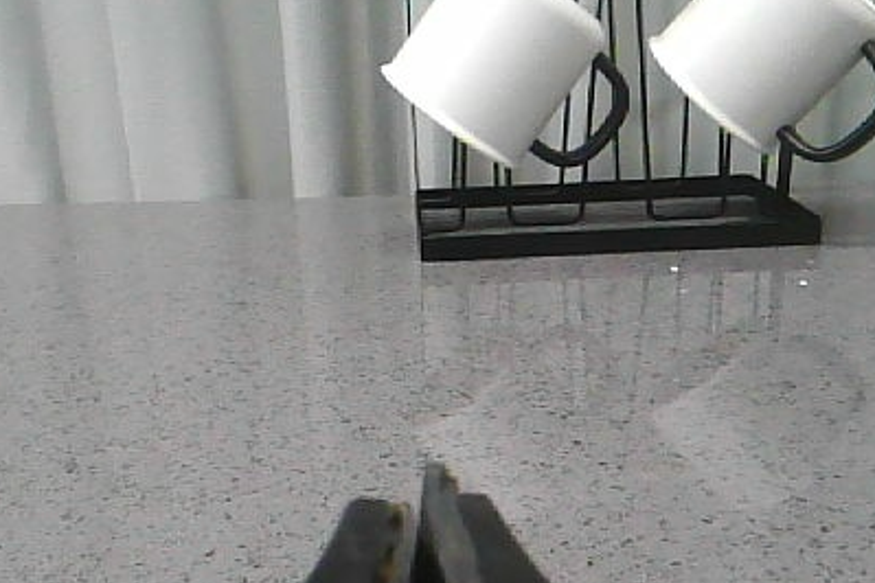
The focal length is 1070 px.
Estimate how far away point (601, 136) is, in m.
0.597
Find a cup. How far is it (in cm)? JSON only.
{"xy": [501, 49], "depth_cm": 54.1}
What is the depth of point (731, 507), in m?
0.334
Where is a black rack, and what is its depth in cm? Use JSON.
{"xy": [617, 209], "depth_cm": 71.0}
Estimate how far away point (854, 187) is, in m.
0.741
